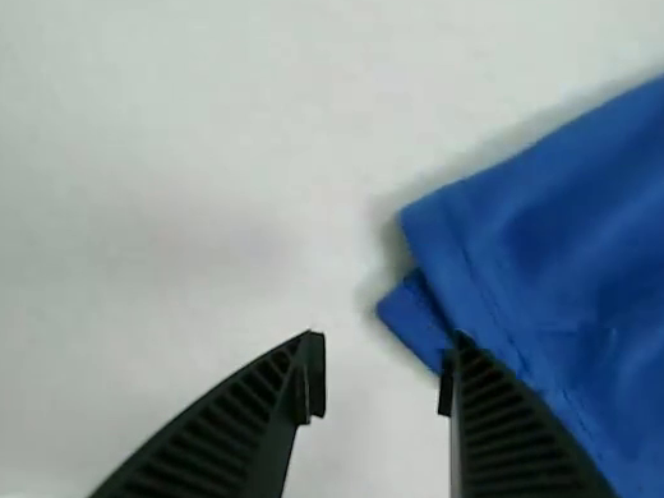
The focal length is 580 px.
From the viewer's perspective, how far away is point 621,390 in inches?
7.34

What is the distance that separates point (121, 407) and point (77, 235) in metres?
0.06

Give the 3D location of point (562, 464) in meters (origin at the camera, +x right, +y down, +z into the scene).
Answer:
(0.035, 0.033, 0.087)

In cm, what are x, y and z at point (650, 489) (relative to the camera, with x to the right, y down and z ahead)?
(11.3, 8.5, 19.8)

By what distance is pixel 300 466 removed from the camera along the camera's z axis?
208 mm

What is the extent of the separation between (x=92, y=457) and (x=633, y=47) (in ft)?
0.73

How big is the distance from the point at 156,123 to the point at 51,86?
32 millimetres

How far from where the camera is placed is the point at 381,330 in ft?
0.62

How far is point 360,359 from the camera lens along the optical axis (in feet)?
0.63

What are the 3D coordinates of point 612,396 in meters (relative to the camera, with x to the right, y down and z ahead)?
(0.093, 0.049, 0.188)

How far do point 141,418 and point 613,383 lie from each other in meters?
0.16

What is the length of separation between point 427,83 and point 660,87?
0.07 meters

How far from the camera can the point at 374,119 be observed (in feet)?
0.55

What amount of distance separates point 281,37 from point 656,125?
0.357 ft

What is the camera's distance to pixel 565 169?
16.8 centimetres

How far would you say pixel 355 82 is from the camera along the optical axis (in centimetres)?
16.6

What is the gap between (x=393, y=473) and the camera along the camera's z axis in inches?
8.08

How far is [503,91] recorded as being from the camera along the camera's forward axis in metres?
0.16
